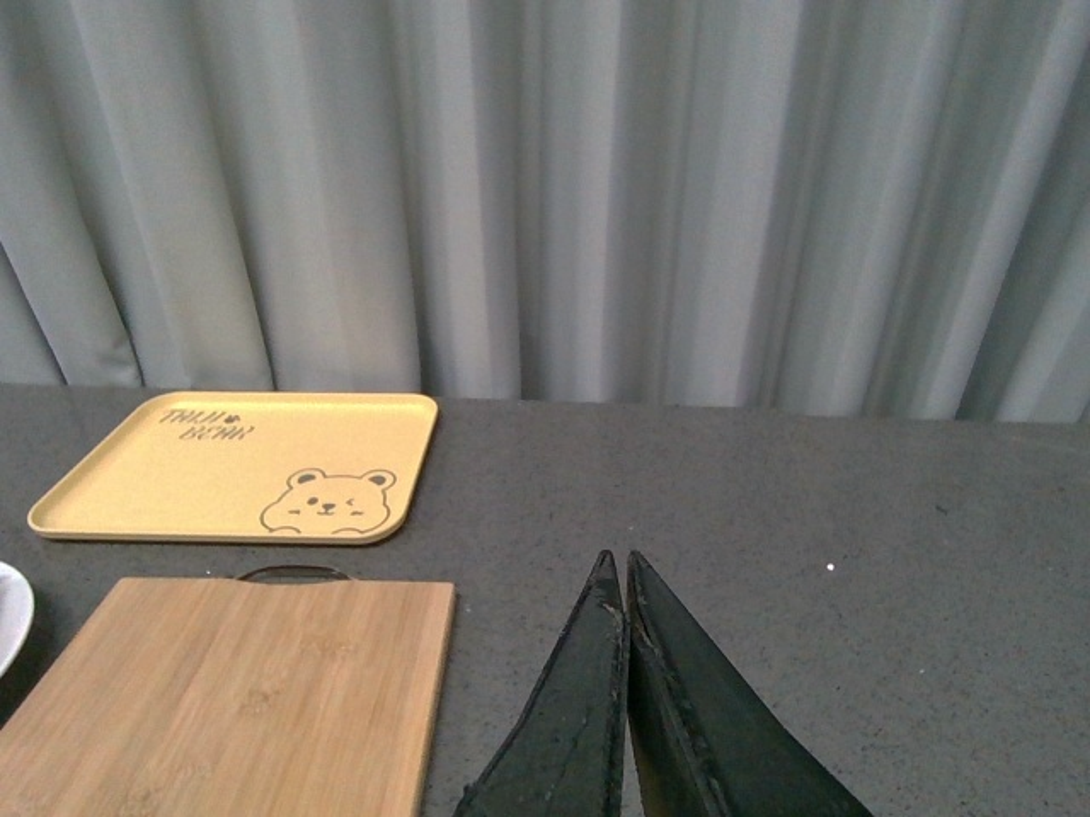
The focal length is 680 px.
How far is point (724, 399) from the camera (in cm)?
72.1
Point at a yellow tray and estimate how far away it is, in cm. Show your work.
Pixel: (206, 467)
Edges: (76, 465), (417, 470)
Size in the image = √((417 - 76)² + (470 - 465)²) = 341 px
Physical size ≈ 31.1 cm
Depth = focal length · physical size / size in the image = 680 · 31.1 / 341 = 62.0 cm
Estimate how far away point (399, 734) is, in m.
0.37
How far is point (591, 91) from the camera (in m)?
0.59
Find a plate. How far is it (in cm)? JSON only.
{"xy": [17, 599], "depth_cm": 44.0}
